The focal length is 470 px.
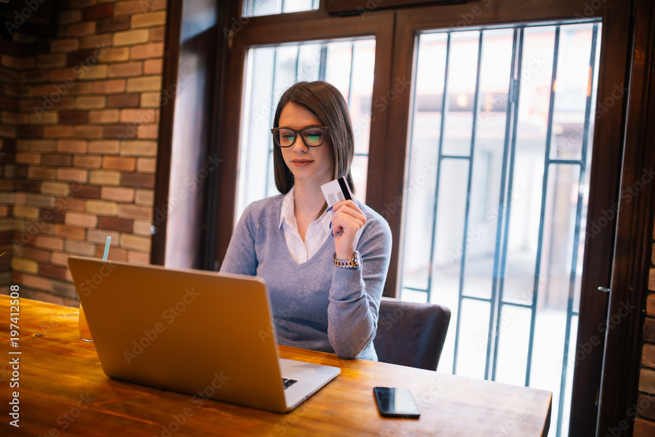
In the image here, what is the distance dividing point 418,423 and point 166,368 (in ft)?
1.49

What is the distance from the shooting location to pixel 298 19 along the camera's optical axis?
2.26m

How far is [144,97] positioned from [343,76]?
3.39 ft

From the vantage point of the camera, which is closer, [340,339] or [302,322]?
[340,339]

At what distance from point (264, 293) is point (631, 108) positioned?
1488mm

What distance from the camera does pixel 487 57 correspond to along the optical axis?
1907 millimetres

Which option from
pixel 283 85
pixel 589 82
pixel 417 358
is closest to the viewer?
pixel 417 358

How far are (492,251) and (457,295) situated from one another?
241 millimetres

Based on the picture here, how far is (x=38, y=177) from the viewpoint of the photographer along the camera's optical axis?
2.82m

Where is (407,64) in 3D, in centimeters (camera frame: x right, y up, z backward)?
(34, 65, -201)

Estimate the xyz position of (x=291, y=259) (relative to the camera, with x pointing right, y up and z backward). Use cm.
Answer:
(-11, -13, -146)

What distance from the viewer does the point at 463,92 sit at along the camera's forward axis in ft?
6.41

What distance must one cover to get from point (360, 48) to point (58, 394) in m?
1.83

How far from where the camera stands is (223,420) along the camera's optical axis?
770 mm

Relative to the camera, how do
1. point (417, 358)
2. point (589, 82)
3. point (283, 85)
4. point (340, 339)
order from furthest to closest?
1. point (283, 85)
2. point (589, 82)
3. point (417, 358)
4. point (340, 339)

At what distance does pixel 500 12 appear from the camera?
6.04 ft

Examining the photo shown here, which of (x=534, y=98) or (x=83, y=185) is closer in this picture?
(x=534, y=98)

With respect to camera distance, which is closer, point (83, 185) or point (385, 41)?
point (385, 41)

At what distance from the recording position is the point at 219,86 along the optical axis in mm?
2477

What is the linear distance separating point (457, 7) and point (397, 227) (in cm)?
92

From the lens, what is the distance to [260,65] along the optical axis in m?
2.42

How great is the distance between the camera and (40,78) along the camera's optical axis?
2.79m

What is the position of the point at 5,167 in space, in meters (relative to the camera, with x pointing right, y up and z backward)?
(-1.93, 0.31, -2.85)
